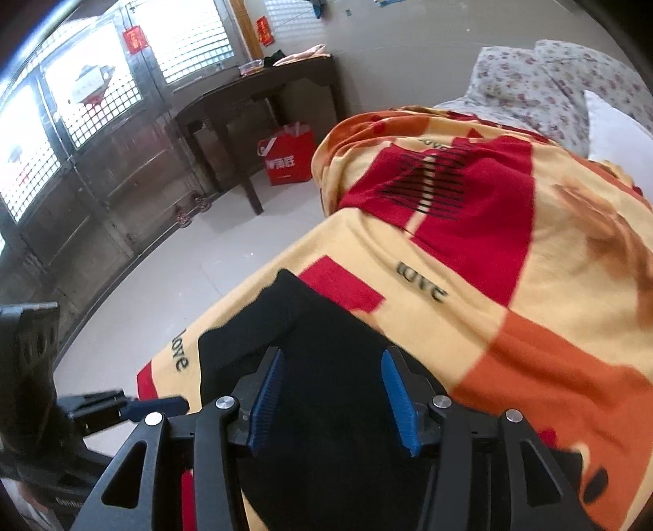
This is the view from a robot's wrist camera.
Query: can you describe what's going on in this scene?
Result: a robot gripper with blue pads is reaching over a bed, with a black piece of fabric lying just ahead of it. the bed has a colourful patterned blanket and pillows at the far end. behind it there's a dark table near a set of doors with bright window panes.
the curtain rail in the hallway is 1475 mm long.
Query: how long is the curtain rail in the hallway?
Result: the curtain rail in the hallway is 1475 mm long.
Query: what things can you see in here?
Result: bed, blanket, pillows, black fabric, table, red bag, doors, gripper
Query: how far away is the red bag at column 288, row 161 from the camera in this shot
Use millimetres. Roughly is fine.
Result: around 1444 mm
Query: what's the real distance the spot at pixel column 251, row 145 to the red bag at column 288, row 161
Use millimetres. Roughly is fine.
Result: around 708 mm
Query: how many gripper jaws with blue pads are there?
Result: two
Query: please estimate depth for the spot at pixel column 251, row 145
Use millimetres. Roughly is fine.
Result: around 1837 mm
